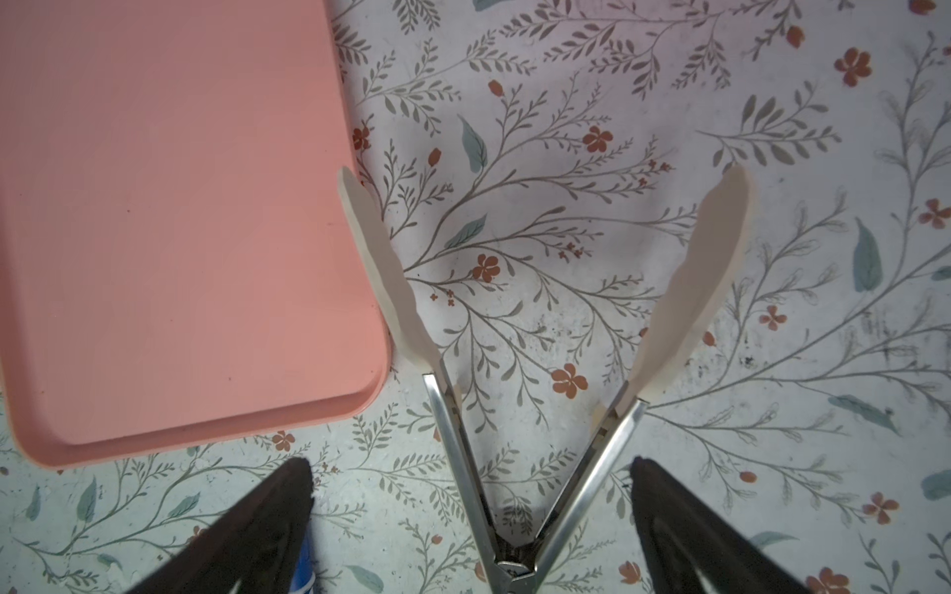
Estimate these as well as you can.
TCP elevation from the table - 9.9cm
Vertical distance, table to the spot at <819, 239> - 0.0cm
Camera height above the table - 19.2cm
